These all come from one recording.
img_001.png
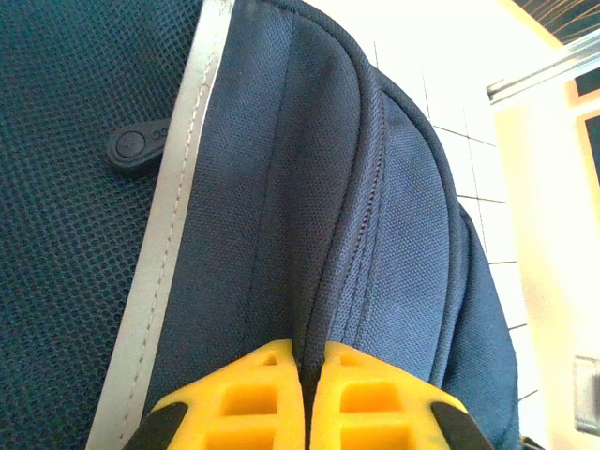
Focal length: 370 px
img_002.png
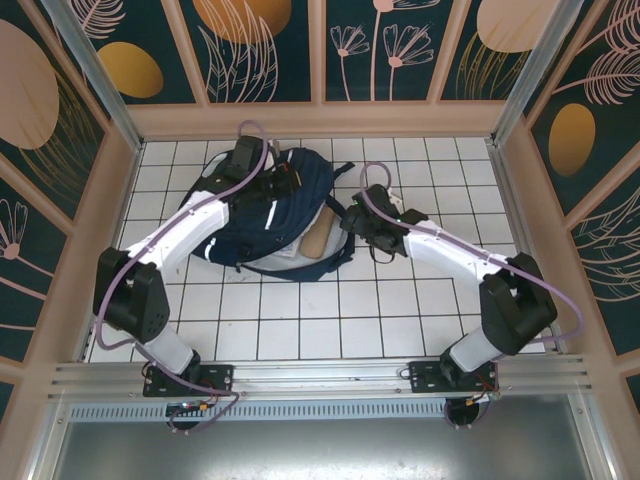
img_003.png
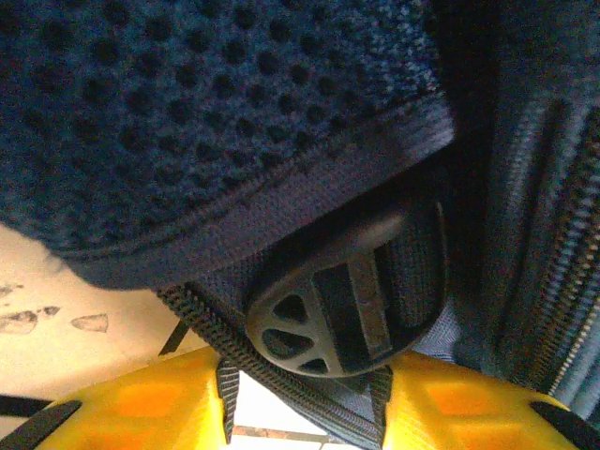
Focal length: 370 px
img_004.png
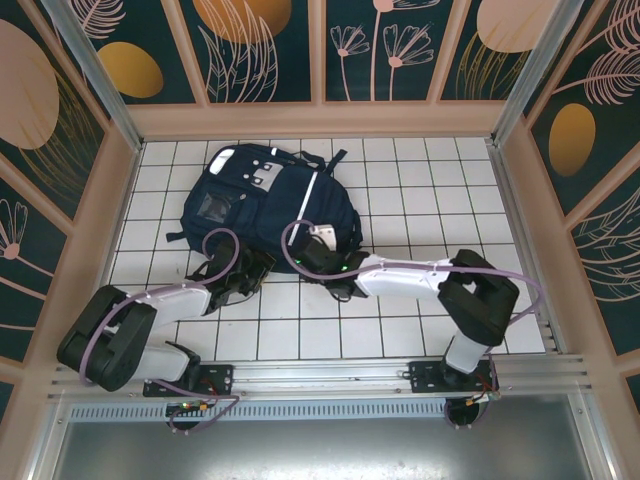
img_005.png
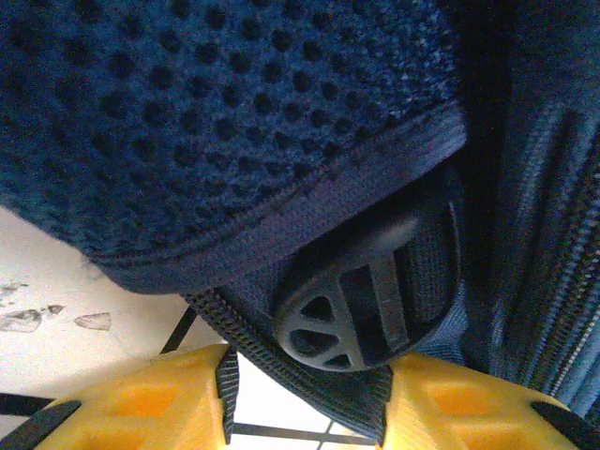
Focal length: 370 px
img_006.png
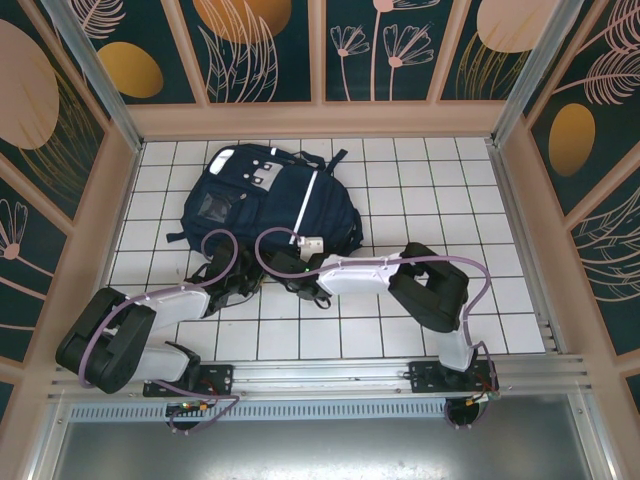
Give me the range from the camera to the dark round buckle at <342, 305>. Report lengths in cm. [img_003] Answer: 6.5
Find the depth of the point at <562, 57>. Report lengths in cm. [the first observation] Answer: 60.8
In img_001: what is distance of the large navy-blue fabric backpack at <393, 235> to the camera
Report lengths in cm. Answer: 11.0
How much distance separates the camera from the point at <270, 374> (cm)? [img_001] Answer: 7.3
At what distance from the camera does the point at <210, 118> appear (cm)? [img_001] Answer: 12.7
